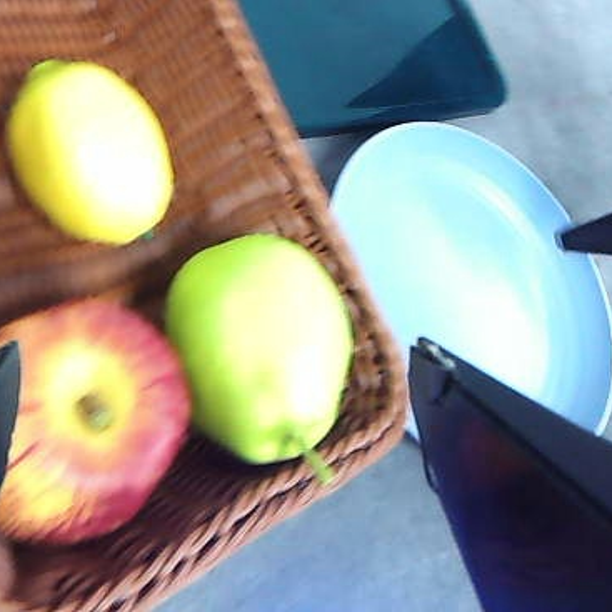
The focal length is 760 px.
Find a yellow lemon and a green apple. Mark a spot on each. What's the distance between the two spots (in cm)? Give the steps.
Yellow lemon: at (87, 150), depth ≈ 28.2 cm
Green apple: at (260, 344), depth ≈ 26.2 cm
Offset in the image plane ≈ 9.4 cm
Depth offset = 28.2 − 26.2 = 2.0 cm
Straight-line distance = √(offset in the image plane² + depth offset²) = √(9.4² + 2.0²) = 9.6 cm
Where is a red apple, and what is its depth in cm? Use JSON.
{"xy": [87, 414], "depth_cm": 22.8}
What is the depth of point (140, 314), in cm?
32.2
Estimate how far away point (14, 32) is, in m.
0.351
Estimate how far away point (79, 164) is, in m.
0.281
